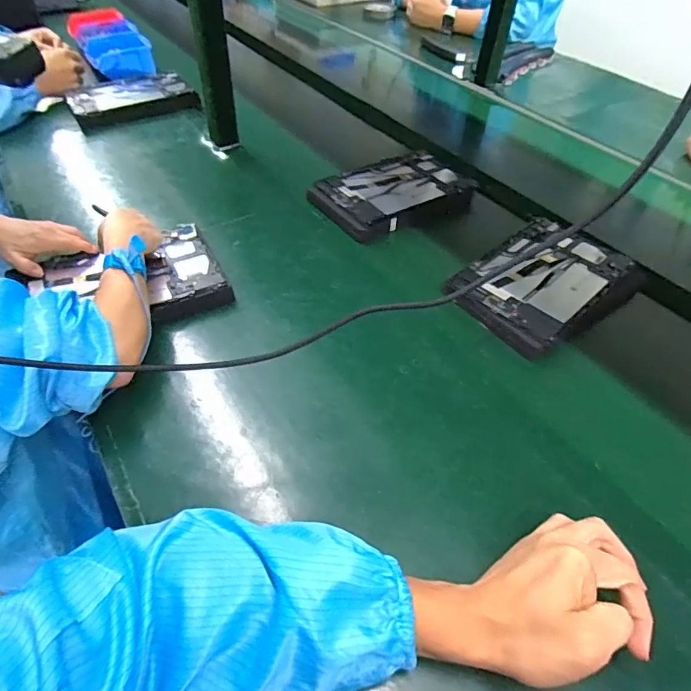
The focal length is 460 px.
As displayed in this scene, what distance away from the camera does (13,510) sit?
20.30 inches

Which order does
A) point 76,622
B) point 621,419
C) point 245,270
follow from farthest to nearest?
point 245,270
point 621,419
point 76,622

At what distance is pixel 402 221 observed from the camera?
73.4 cm

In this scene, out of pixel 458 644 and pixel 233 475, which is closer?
pixel 458 644

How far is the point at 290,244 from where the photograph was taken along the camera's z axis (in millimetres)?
694

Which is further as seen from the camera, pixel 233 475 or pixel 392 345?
pixel 392 345

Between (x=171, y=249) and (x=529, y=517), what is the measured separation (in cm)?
53.9

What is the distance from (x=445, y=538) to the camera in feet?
1.32

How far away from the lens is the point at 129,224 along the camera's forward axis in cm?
57.3

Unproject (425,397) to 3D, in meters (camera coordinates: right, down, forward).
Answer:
(0.088, 0.057, 0.507)

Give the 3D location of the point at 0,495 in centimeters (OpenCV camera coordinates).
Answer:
(-36.8, 16.0, 49.3)

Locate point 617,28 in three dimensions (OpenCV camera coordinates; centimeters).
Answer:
(107.4, -125.1, 182.9)

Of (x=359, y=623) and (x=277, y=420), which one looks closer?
(x=359, y=623)

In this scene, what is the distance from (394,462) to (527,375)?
0.635 feet

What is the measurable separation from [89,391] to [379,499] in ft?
0.93

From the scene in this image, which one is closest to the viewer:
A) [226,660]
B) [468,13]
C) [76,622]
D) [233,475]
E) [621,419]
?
[76,622]

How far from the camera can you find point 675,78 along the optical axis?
1.81 meters

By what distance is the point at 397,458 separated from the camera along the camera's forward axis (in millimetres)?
451

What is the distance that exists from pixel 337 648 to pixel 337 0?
2.01 m

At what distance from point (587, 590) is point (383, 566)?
0.13 meters

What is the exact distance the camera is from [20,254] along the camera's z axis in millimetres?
587

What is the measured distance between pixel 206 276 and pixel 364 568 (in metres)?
0.41

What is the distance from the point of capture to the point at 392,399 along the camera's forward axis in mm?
498
